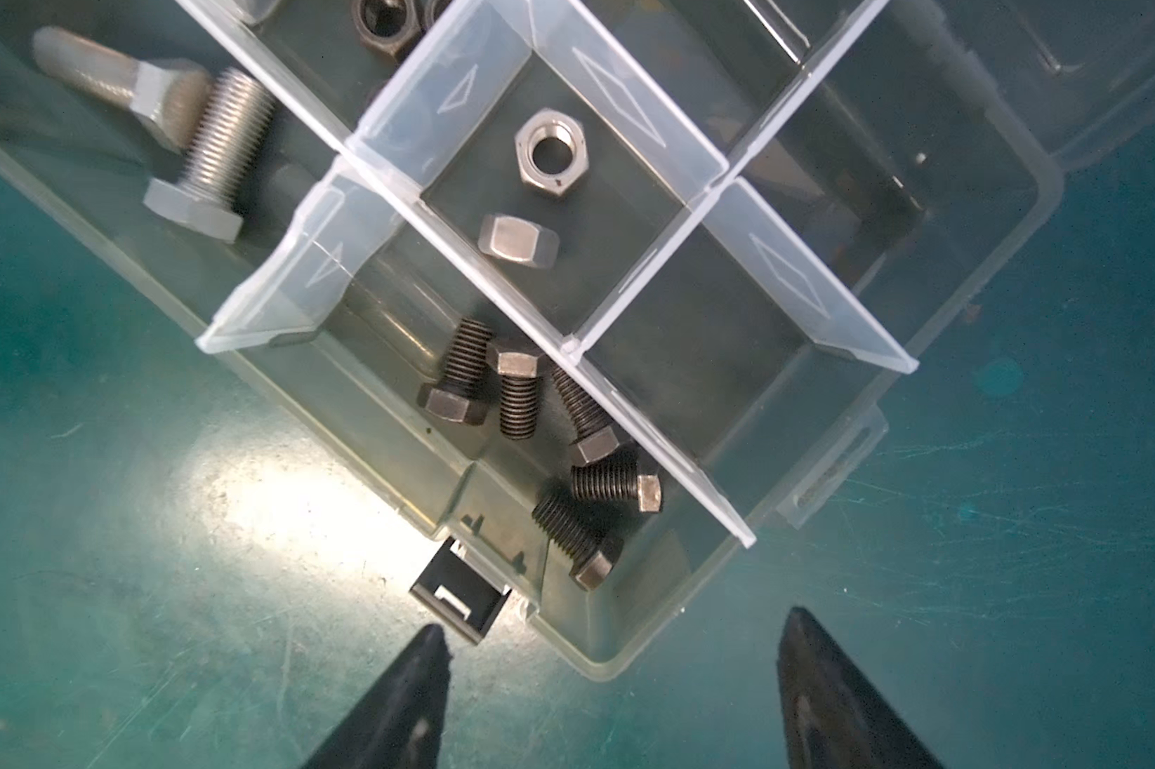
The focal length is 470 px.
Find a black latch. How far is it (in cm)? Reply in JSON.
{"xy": [452, 587], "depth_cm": 14.0}
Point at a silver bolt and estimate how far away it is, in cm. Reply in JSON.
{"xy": [162, 90], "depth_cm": 13.5}
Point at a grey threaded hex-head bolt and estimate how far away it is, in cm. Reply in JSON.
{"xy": [194, 201], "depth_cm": 14.5}
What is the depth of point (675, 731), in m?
0.208
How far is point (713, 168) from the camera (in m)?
0.127
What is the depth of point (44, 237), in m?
0.166
